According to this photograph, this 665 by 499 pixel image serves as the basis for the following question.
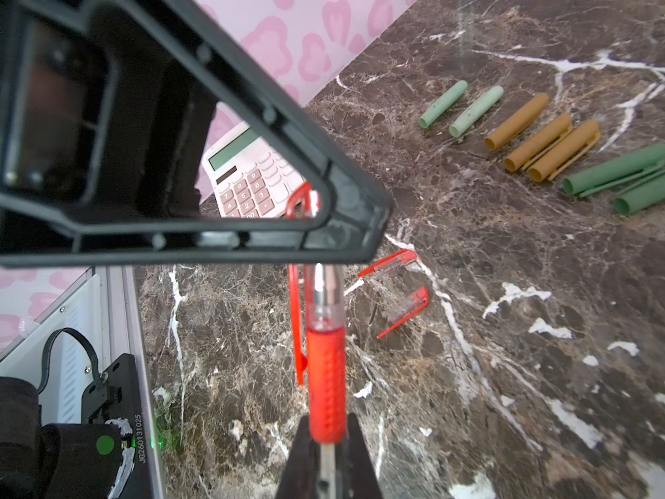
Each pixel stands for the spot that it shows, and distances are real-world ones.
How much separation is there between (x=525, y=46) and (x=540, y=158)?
154 mm

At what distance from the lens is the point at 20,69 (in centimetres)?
4.8

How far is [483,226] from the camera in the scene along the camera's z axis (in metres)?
0.229

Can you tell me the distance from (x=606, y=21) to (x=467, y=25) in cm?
13.3

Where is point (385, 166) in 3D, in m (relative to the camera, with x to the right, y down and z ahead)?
(0.056, -0.083, 0.299)

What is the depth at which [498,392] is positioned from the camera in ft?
0.583

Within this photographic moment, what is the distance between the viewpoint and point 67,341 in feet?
1.235

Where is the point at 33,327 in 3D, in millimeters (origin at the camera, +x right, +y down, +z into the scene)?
(-485, 118, 438)

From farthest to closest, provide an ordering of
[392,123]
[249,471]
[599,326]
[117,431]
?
[392,123], [117,431], [249,471], [599,326]

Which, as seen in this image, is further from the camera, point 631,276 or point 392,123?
point 392,123

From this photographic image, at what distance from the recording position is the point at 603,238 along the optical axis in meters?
0.194

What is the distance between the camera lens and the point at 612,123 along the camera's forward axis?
226 millimetres

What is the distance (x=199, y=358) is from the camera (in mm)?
282

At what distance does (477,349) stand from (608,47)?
11.21 inches

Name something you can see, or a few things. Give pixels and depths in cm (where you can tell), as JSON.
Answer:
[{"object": "pen cap", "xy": [294, 320]}, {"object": "held red pen", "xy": [326, 380], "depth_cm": 7.5}]

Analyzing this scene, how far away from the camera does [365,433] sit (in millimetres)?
195

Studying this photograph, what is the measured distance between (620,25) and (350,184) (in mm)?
372
